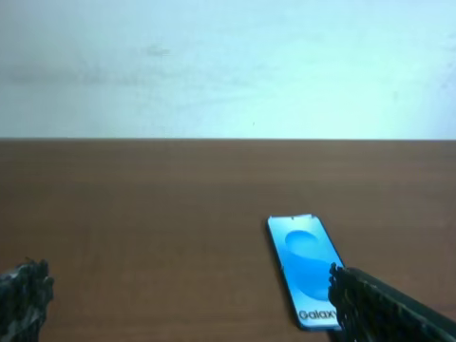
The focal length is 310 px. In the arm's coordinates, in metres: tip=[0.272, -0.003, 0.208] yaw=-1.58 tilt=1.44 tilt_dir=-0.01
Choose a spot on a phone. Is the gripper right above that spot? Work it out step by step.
Phone: at (307, 253)
Spot straight below the gripper: below the picture
Offset right in the picture ≈ 0.134 m
Offset up in the picture ≈ 0.198 m
Picture right, in the arm's axes = (cos(yaw), sin(yaw)) = (cos(-1.58), sin(-1.58)) = (-0.009, -1.000)
Picture up, in the arm's axes = (-sin(yaw), cos(yaw)) = (1.000, -0.009)
Move = offset right * picture right + offset up * picture up = 0.134 * (-0.009, -1.000) + 0.198 * (1.000, -0.009) = (0.197, -0.136) m
Target = tip + move = (0.272, -0.003) + (0.197, -0.136) = (0.469, -0.139) m
Distance to move = sqrt(0.197^2 + (-0.136)^2) = 0.239 m
Lined up (within 0.02 m)? 0.239 >= 0.02, so no
